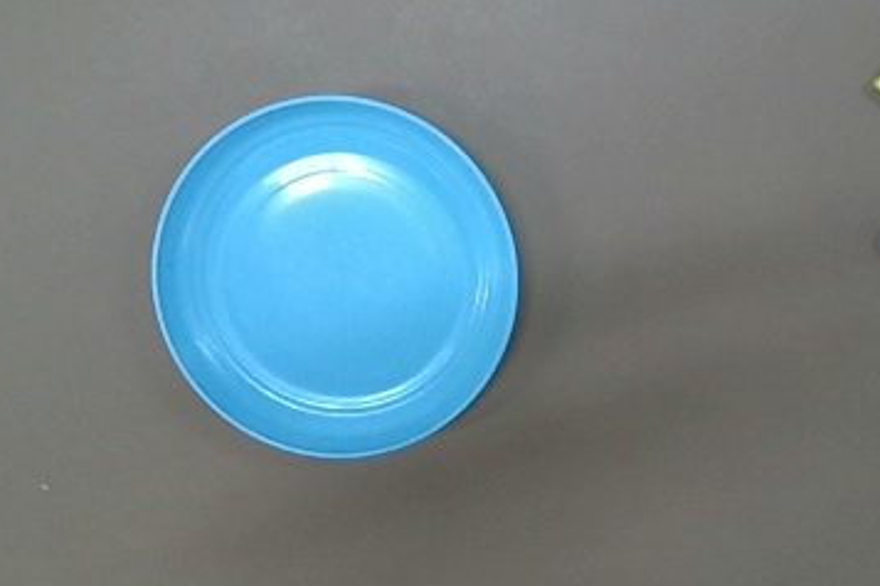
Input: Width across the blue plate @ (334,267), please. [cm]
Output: 19.6
